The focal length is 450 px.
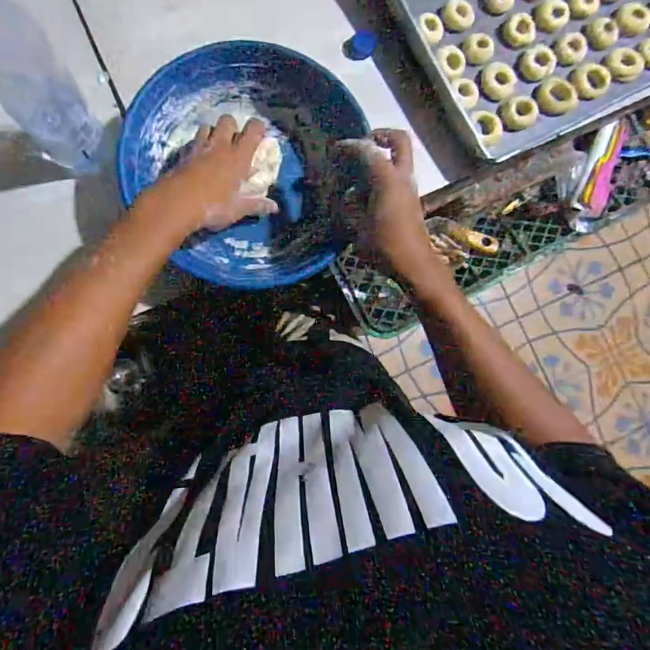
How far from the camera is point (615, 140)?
0.764 meters

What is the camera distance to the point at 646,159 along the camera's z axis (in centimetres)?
80.1

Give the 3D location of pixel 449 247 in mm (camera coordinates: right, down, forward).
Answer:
(195, -128, 725)

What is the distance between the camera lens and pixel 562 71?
0.595 metres

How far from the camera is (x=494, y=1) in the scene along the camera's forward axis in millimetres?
574

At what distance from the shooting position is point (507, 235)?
78.3 centimetres

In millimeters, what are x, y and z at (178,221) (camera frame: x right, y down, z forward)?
(-134, -95, 388)

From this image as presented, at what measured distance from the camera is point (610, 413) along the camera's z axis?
1706 millimetres

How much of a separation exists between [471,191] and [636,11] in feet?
1.002

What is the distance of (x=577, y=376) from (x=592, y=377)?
68 millimetres

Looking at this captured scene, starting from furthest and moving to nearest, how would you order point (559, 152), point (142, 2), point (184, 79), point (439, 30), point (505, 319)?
point (505, 319) > point (559, 152) > point (142, 2) > point (439, 30) > point (184, 79)

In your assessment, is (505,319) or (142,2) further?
(505,319)

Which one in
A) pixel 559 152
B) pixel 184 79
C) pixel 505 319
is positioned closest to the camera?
pixel 184 79

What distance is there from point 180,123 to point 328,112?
171 millimetres

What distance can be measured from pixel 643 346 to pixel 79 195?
1877 mm

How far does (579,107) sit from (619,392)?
1399mm

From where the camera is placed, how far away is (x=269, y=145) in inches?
18.05

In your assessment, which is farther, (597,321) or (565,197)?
(597,321)

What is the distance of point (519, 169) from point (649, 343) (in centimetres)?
136.8

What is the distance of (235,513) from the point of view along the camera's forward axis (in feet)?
0.926

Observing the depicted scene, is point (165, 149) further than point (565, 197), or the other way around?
point (565, 197)

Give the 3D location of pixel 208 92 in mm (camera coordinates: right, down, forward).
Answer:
(-136, -270, 484)

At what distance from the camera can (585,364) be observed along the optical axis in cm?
167.6
